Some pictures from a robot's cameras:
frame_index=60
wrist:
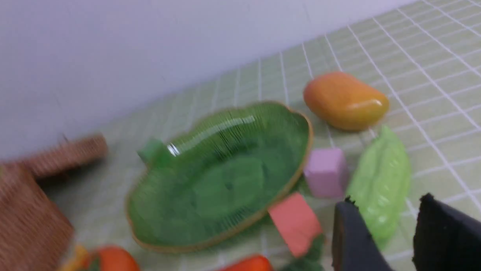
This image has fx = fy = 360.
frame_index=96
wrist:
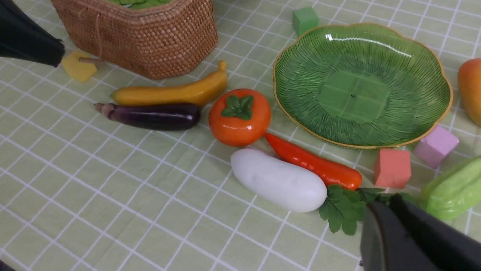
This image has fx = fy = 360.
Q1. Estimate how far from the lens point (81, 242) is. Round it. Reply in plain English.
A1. Close to 45 cm.

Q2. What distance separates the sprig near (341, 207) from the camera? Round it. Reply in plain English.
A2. About 40 cm from the camera.

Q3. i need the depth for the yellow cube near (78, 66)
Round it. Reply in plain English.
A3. 60 cm or so.

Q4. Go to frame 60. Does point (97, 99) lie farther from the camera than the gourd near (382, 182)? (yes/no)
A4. Yes.

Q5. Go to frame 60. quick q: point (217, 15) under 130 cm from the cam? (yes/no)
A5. Yes.

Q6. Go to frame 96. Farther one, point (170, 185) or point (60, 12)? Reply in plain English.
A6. It's point (60, 12).

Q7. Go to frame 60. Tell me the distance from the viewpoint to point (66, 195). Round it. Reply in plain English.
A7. It's roughly 65 cm from the lens.

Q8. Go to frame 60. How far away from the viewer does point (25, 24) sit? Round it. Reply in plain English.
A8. It's roughly 73 cm from the lens.

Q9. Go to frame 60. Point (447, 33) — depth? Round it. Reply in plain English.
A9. It's about 54 cm away.

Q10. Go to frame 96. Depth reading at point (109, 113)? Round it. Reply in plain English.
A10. Approximately 54 cm.

